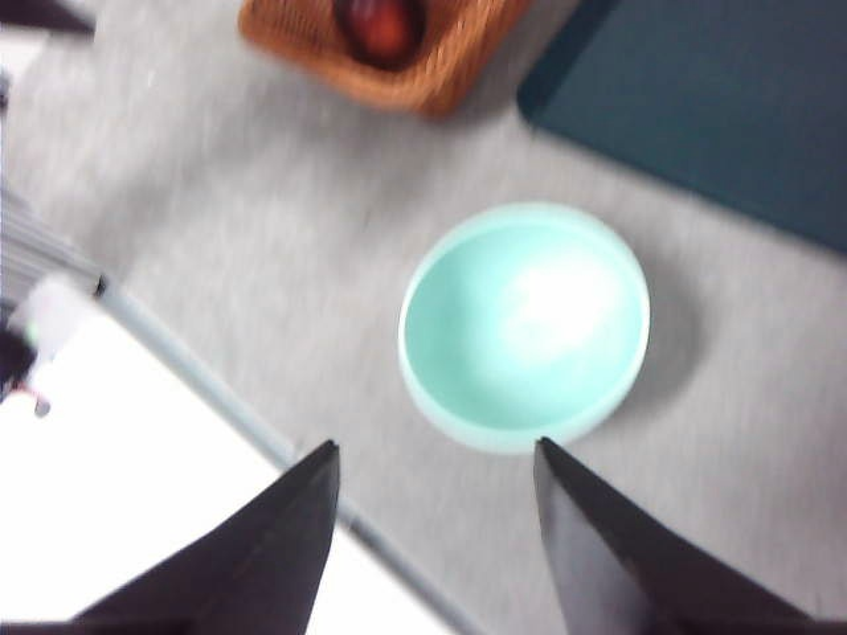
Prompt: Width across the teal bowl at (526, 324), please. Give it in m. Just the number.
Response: 0.117

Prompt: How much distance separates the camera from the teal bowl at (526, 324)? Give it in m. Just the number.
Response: 0.339

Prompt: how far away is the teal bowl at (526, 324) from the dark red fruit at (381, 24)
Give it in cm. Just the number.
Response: 22.0

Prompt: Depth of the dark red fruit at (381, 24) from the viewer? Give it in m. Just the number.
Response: 0.391

